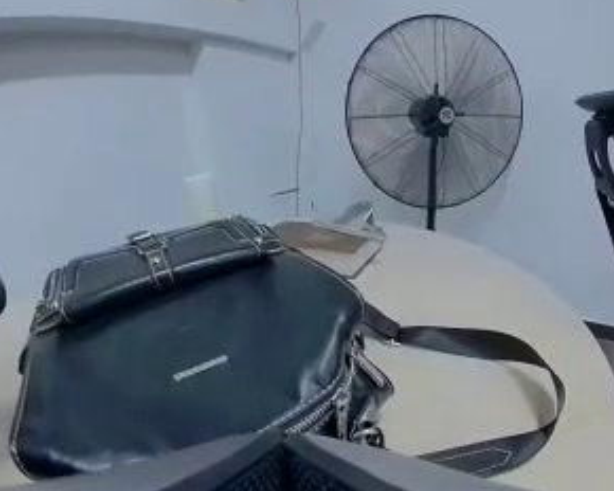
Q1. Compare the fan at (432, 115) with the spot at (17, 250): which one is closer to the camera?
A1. spot at (17, 250)

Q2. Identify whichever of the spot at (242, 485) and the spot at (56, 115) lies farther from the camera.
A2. spot at (56, 115)

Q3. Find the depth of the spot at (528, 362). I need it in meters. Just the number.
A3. 0.271

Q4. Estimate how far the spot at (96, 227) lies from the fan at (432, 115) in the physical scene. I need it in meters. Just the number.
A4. 1.395

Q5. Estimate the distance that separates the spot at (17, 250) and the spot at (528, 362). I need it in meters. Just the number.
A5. 1.309

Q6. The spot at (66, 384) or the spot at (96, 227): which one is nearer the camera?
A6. spot at (66, 384)

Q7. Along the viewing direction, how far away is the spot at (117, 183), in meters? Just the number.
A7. 1.107

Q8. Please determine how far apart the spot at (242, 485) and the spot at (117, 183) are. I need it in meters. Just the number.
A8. 1.293

